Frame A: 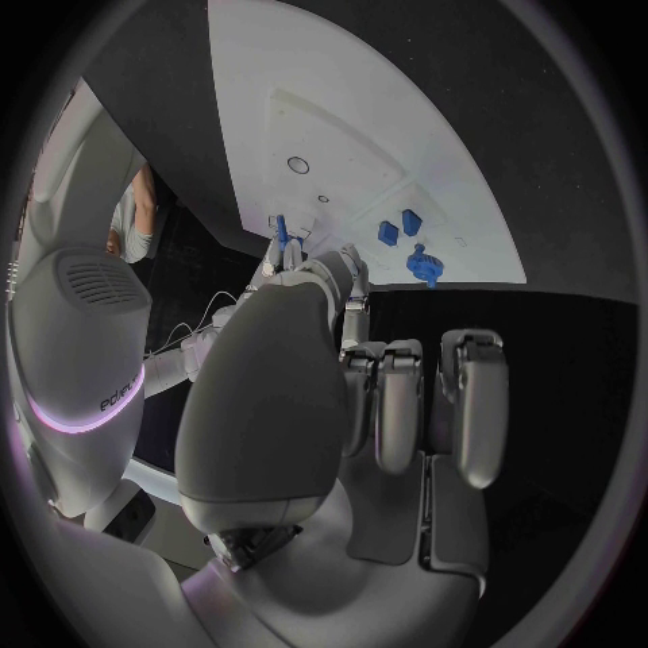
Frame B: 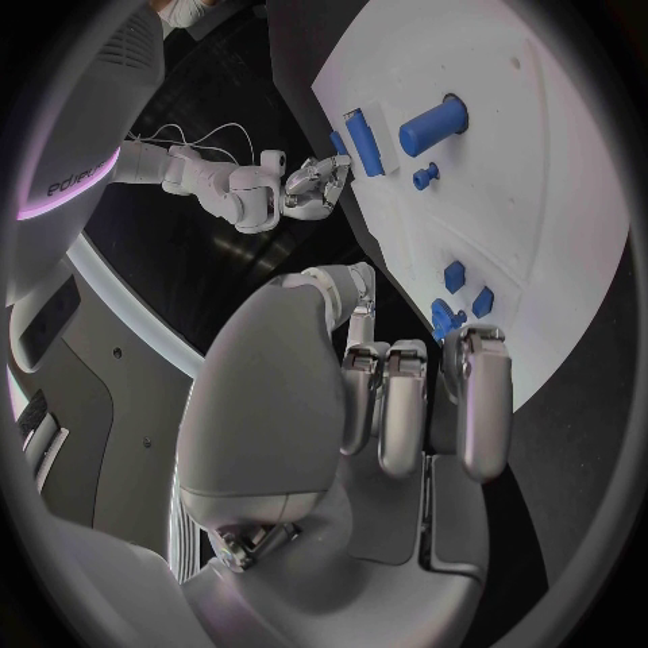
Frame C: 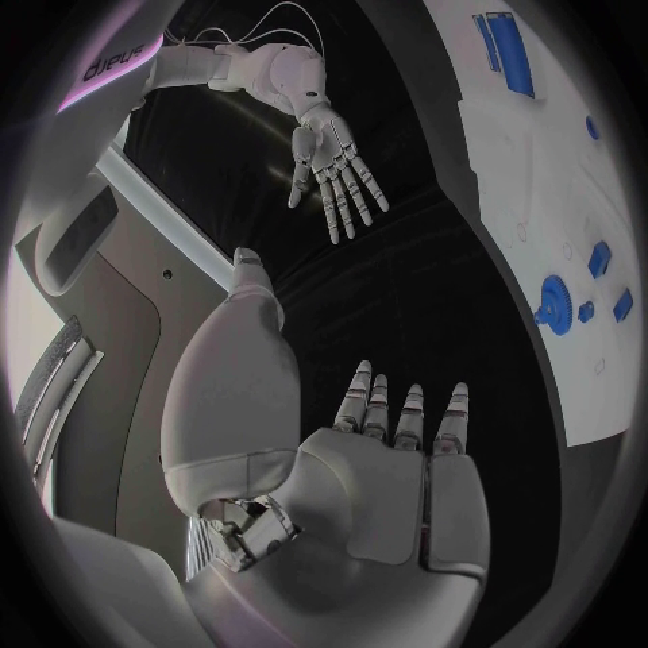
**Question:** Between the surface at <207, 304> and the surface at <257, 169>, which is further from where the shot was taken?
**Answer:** the surface at <207, 304>

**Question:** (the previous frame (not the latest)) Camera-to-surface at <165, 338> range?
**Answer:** 123.6 cm

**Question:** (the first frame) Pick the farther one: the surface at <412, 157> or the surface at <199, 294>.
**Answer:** the surface at <199, 294>

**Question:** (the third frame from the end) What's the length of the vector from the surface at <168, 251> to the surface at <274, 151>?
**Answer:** 177.5 cm

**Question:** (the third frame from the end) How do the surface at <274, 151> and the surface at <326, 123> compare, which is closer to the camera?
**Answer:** the surface at <326, 123>

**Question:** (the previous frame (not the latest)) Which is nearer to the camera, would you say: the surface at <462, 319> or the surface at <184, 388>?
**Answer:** the surface at <462, 319>

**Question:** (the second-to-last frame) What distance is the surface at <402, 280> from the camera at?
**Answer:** 35.5 cm

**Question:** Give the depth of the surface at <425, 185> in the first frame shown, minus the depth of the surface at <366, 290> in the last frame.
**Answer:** -76.5 cm

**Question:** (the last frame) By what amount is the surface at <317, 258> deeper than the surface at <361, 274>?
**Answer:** 30.3 cm

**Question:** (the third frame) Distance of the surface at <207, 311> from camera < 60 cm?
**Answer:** no

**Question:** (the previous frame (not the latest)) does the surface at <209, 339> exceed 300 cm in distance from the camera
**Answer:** no

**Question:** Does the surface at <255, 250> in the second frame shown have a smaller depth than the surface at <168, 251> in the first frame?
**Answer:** yes

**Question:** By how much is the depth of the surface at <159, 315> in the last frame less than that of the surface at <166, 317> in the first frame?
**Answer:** 17.1 cm

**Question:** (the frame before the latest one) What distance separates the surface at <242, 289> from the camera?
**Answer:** 118.2 cm

